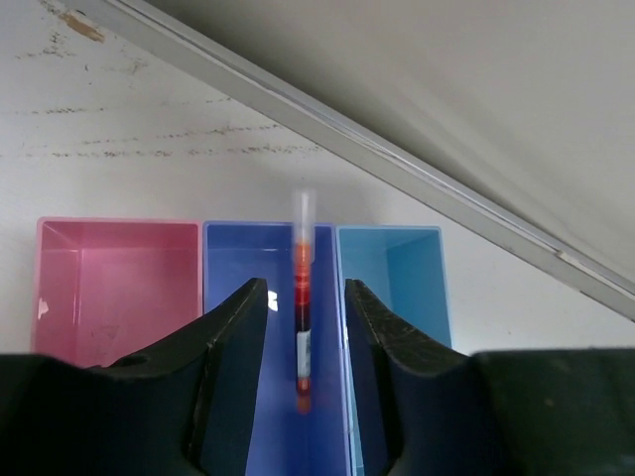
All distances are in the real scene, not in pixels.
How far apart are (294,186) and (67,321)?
0.172 meters

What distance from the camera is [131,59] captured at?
0.913 ft

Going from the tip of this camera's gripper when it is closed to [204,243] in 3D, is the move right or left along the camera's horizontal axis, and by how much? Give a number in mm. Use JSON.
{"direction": "left", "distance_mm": 53}

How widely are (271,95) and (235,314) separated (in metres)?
0.254

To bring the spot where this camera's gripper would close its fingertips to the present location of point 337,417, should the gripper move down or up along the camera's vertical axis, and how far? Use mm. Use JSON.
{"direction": "down", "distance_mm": 81}

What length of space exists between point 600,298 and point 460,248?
0.572ft

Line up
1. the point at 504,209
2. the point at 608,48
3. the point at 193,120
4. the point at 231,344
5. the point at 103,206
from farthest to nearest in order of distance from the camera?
the point at 504,209 → the point at 193,120 → the point at 103,206 → the point at 608,48 → the point at 231,344

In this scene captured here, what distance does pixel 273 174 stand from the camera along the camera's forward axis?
0.296 metres

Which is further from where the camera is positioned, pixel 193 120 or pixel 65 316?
pixel 193 120

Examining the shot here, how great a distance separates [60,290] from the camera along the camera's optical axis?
202 millimetres

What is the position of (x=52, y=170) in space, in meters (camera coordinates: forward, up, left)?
(0.247, 0.047, 0.173)

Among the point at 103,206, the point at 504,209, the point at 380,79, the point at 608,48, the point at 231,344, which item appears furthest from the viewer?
the point at 504,209

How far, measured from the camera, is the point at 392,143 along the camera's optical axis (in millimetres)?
357

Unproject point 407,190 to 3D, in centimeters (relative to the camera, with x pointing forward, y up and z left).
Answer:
(34.3, 4.7, -7.7)

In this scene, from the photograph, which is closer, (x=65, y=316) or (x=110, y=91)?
(x=65, y=316)

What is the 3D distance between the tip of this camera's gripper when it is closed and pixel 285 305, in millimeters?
129

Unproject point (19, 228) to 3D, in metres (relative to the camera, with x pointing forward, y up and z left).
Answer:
(0.236, 0.009, 0.185)

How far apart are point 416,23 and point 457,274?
200 mm

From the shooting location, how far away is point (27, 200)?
0.240m

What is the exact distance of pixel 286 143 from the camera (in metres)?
0.305

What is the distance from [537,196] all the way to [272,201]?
241 mm

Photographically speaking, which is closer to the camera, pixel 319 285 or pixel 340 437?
pixel 340 437

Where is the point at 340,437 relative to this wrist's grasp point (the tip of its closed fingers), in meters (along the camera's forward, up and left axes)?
(0.062, -0.090, -0.017)

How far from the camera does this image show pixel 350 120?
34.7cm

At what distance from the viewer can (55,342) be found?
0.192 meters

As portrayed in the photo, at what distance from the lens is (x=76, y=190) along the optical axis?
250 mm

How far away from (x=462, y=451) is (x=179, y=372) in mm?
43
